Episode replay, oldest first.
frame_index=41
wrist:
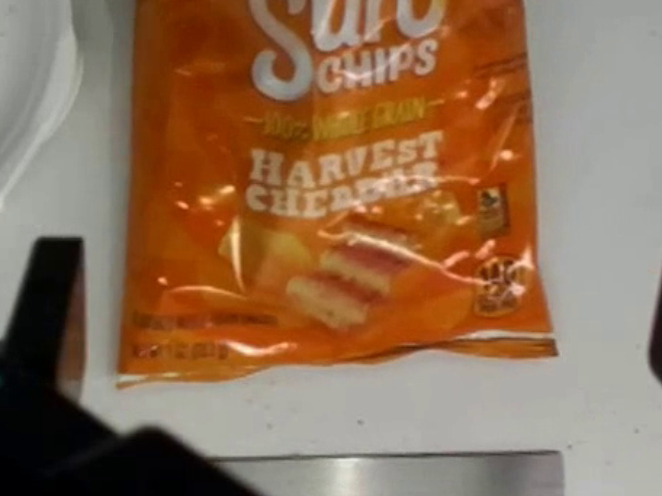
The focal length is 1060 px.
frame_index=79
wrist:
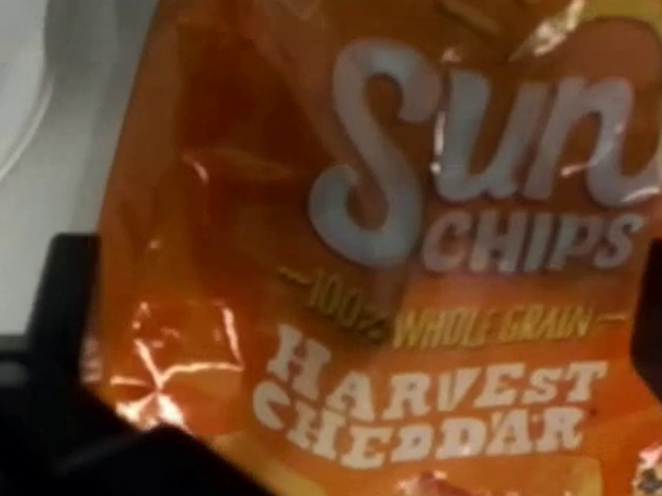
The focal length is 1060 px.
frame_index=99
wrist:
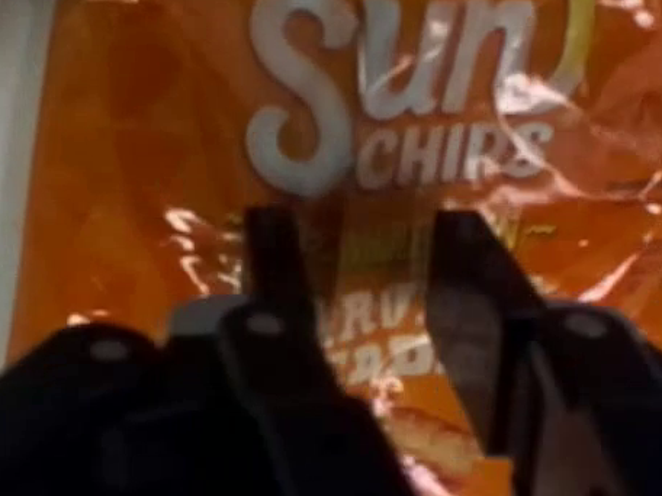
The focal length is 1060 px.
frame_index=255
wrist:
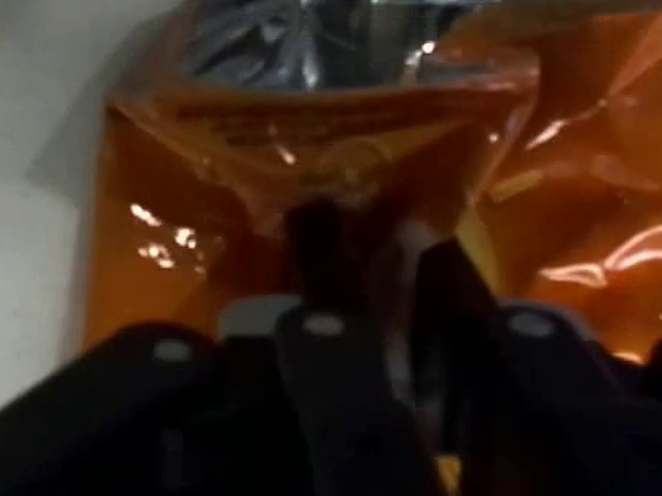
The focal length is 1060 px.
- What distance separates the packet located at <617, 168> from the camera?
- approximately 172 mm
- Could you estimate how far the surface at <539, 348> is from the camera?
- approximately 130 mm
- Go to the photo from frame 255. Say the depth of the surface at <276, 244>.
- approximately 155 mm
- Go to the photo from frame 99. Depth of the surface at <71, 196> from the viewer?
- approximately 170 mm
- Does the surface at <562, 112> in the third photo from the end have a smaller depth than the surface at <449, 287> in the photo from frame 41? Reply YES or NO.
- YES
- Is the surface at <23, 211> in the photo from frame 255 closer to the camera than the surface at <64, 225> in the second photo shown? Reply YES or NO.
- YES
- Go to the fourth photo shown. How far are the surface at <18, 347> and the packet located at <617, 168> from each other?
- approximately 97 mm
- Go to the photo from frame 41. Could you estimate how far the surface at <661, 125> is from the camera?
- approximately 361 mm
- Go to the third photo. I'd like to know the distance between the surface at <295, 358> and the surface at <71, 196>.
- approximately 64 mm
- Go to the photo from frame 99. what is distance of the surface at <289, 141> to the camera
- approximately 161 mm
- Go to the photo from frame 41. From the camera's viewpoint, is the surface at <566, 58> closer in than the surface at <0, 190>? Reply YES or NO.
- NO
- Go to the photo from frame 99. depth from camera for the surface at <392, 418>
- approximately 174 mm
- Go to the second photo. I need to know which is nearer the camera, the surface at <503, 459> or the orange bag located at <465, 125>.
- the orange bag located at <465, 125>
